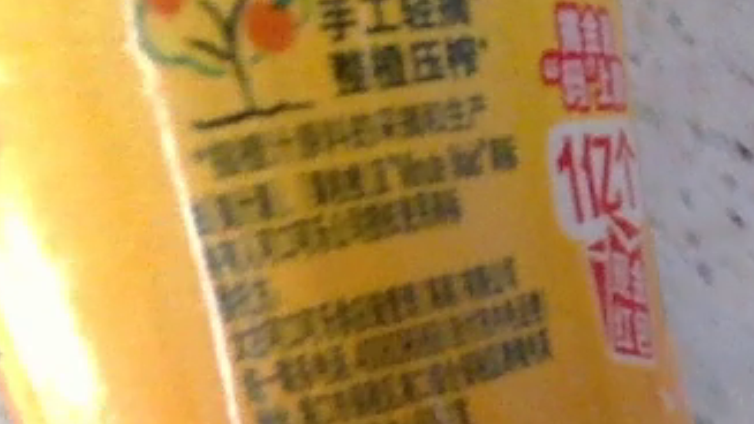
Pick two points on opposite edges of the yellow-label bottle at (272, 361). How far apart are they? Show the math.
Physical size ~ 4.6 cm
Endpoints: (15, 416), (656, 279)
Size in pixels = sqrt((656 - 15)**2 + (416 - 279)**2) = 655 px
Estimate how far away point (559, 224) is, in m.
0.061
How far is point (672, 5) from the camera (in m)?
0.118
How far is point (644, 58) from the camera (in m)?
0.119
